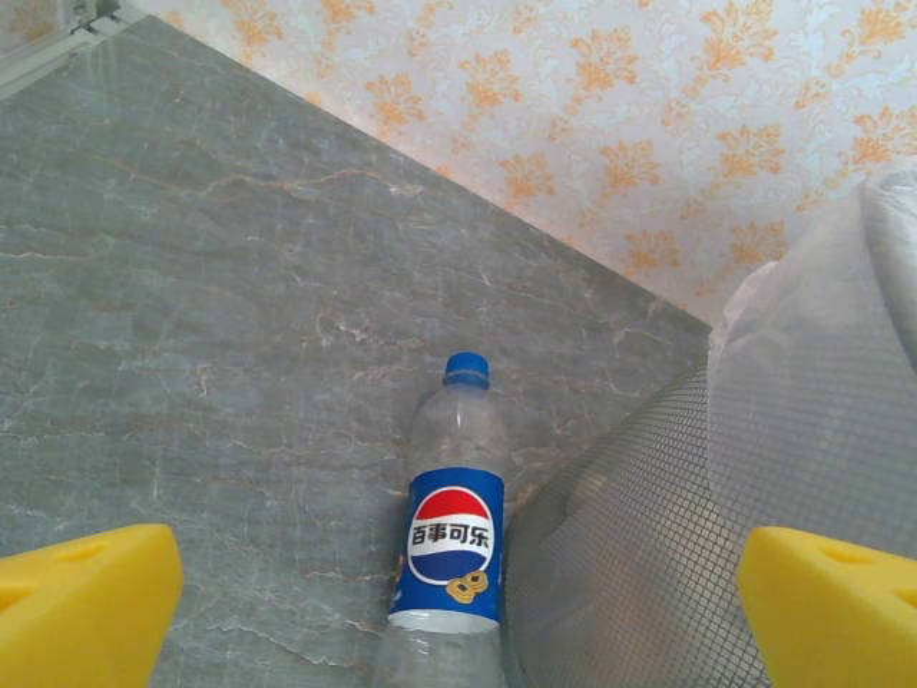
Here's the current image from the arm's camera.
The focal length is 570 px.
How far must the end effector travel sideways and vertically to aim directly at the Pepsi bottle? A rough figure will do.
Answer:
1 cm to the left, then 21 cm down
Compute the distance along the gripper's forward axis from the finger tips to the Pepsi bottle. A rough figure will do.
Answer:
about 13 cm
